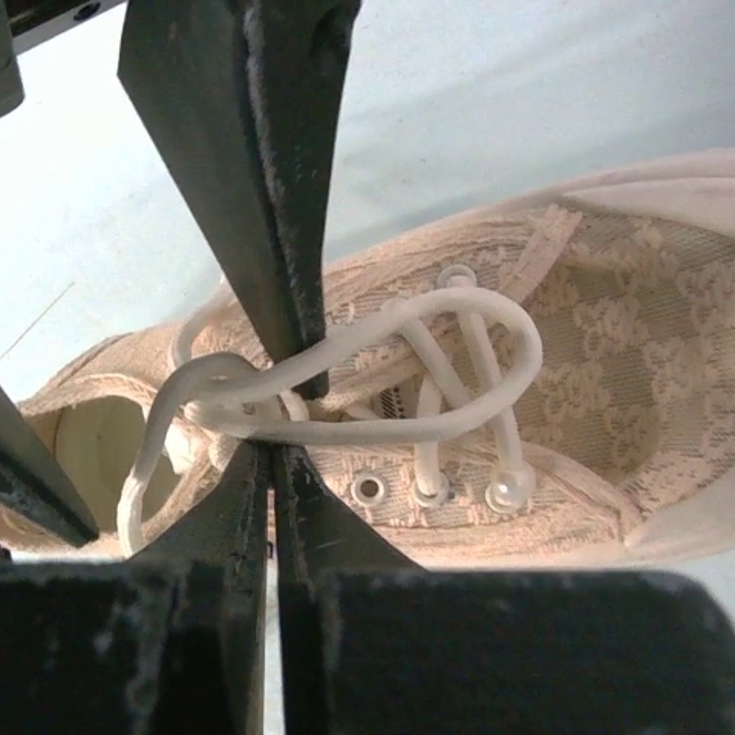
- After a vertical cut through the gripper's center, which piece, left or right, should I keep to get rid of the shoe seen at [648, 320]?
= left
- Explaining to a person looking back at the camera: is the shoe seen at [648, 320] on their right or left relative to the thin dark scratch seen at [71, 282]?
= left
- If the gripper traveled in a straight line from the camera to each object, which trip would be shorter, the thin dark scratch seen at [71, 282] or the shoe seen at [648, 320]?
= the shoe
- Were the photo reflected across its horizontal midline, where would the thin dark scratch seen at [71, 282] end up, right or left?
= left
